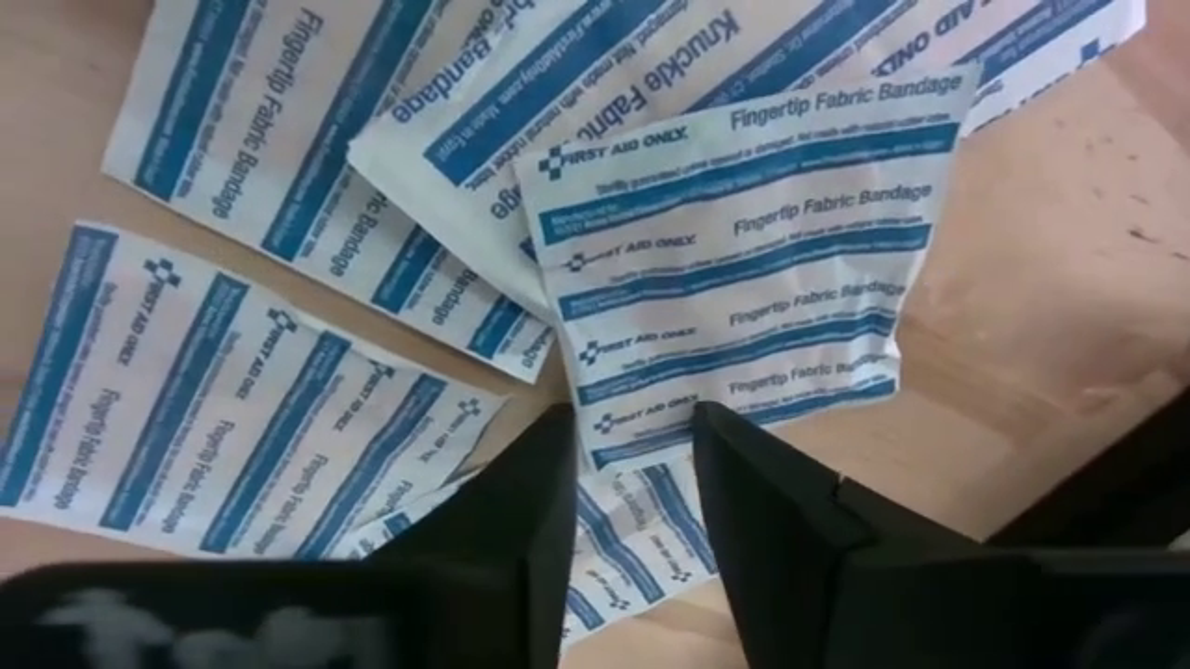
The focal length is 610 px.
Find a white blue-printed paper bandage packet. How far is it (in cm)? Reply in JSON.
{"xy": [225, 430], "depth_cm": 9.5}
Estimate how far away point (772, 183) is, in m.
0.084
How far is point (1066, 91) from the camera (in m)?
0.089
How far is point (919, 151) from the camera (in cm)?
8.4
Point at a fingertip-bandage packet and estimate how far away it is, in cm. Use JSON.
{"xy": [733, 222], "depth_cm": 8.6}
